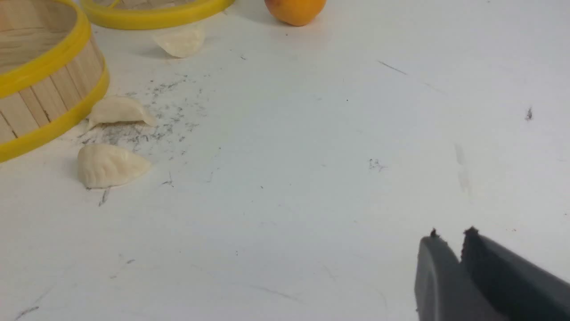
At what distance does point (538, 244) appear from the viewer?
27.0 cm

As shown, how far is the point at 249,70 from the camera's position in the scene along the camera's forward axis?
0.447 metres

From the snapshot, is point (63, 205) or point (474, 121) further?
point (474, 121)

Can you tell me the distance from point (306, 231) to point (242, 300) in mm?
66

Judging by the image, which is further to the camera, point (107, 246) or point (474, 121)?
point (474, 121)

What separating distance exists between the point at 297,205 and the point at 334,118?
112mm

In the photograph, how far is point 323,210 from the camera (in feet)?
0.975

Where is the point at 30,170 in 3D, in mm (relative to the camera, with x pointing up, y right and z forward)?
(-2, -221, 342)

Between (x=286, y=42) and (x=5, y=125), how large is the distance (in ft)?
0.992

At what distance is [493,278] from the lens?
88mm

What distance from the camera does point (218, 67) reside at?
45.5cm

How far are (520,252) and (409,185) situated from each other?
0.283 ft

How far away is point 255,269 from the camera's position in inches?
10.37

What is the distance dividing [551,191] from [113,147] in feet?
1.120

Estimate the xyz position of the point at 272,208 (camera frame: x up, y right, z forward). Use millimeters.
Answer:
(-30, -15, 300)

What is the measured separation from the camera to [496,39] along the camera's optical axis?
476mm

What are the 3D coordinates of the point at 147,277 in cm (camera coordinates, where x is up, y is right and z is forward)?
(-7.1, -9.5, 26.3)

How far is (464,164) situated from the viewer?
327 mm

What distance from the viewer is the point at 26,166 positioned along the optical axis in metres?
0.345

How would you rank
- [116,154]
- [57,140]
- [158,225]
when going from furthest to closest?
[57,140] → [116,154] → [158,225]

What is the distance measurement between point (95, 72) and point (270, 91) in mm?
174

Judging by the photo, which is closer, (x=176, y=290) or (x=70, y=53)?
(x=176, y=290)

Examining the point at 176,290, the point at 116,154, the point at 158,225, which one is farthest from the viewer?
the point at 116,154
